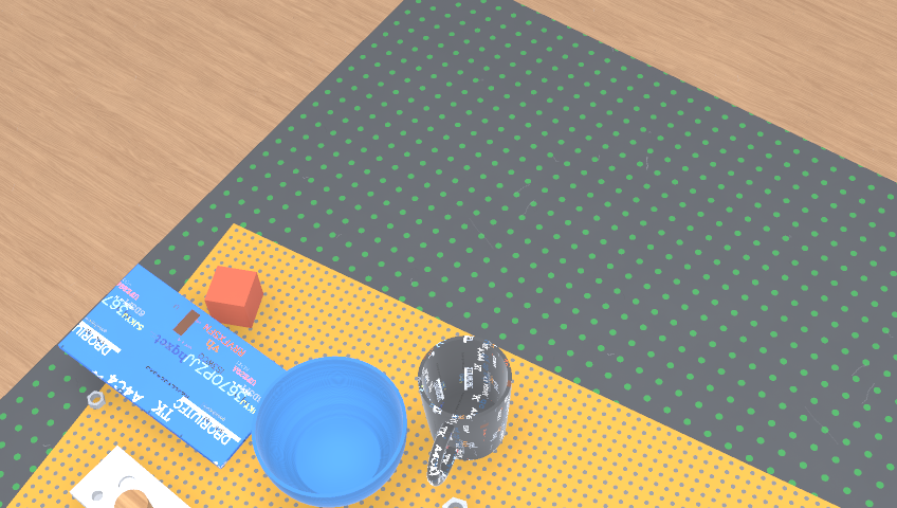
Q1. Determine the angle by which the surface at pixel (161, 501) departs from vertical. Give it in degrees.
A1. 90

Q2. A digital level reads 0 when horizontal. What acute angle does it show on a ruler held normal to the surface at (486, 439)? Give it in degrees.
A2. 4

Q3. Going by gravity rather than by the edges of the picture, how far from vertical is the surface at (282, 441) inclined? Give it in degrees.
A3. 34

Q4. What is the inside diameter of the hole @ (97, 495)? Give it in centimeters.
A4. 1

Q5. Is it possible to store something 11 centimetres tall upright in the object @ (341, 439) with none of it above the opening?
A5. nope

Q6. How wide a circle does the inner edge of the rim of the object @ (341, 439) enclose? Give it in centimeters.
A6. 11

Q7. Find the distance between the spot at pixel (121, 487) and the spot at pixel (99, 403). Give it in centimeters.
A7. 8

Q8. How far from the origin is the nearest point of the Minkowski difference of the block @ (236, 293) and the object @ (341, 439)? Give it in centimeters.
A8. 9

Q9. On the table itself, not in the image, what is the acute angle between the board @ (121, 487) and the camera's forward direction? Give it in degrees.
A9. 47

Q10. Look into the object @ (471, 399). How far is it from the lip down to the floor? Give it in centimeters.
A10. 8

